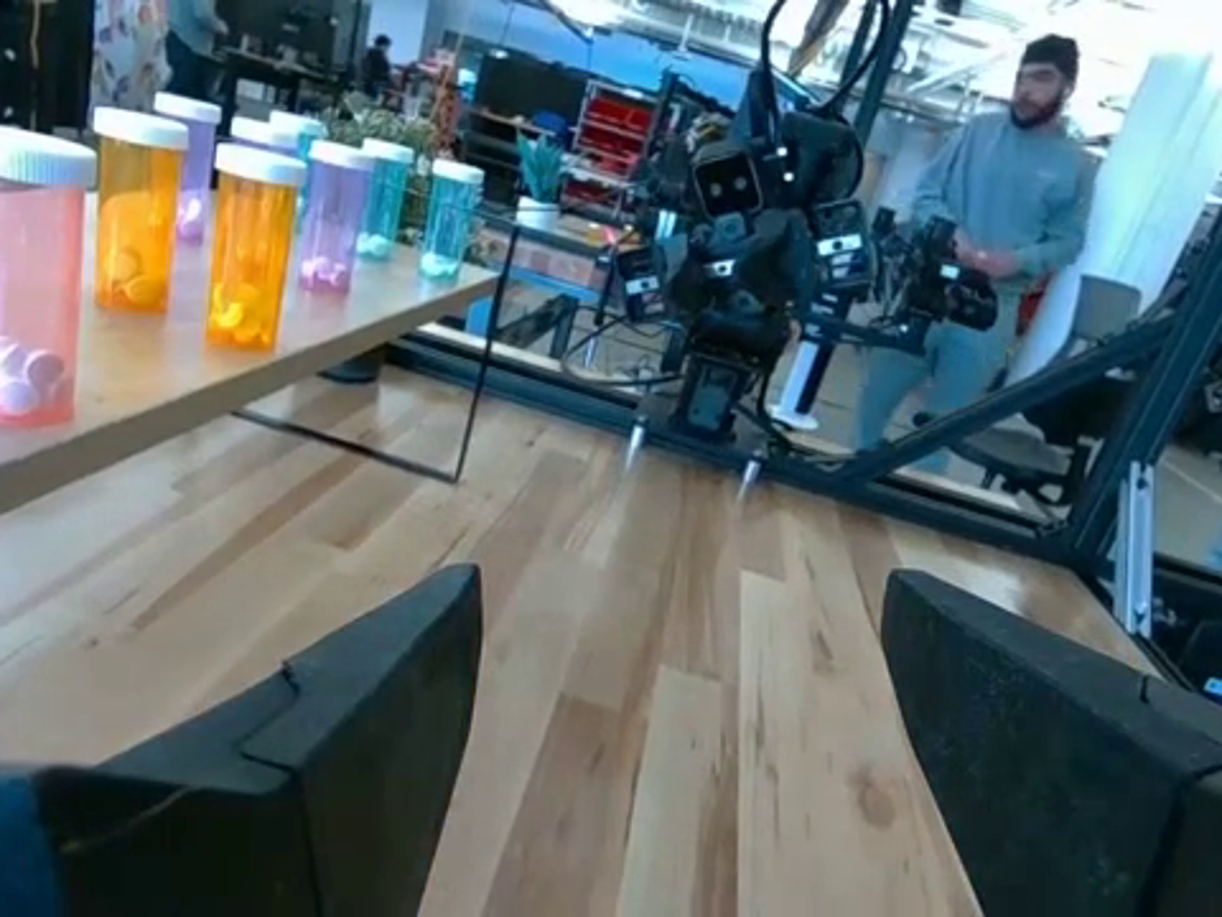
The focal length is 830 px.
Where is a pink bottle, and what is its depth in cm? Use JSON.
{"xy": [26, 174], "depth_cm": 16.7}
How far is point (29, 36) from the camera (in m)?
3.808
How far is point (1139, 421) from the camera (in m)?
0.688
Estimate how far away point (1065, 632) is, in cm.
61.4
